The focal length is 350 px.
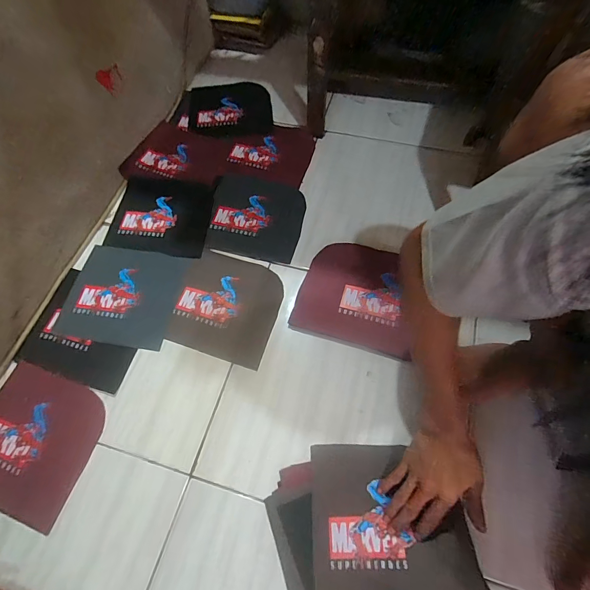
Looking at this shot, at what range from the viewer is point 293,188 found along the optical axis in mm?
797

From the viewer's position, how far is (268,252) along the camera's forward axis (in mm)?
720

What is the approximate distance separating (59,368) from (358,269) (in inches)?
22.88

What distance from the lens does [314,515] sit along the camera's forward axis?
0.51 metres

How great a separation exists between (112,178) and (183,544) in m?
0.73

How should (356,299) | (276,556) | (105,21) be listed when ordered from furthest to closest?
(105,21) → (356,299) → (276,556)

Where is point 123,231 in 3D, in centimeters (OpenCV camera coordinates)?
(-37.3, -13.9, 76.0)

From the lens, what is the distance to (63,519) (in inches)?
20.78

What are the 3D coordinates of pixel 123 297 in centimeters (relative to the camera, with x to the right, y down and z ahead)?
(-33.7, 0.6, 68.7)

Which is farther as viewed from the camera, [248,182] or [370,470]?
[248,182]

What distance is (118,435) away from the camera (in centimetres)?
57.1

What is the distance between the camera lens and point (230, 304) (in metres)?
0.67

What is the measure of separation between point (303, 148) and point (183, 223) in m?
0.35

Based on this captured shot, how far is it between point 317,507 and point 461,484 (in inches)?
8.04

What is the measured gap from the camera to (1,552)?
0.51 m

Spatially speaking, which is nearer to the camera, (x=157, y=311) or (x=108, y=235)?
(x=157, y=311)

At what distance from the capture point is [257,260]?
71.4cm

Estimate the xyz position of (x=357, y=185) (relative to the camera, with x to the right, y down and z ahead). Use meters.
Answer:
(0.149, -0.260, 0.832)

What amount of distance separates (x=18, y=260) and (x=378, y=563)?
750mm

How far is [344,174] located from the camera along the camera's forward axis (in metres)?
0.84

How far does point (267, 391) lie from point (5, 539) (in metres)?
0.43

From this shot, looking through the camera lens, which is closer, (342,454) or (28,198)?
(342,454)

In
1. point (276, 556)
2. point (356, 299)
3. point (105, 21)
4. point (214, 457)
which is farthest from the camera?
point (105, 21)
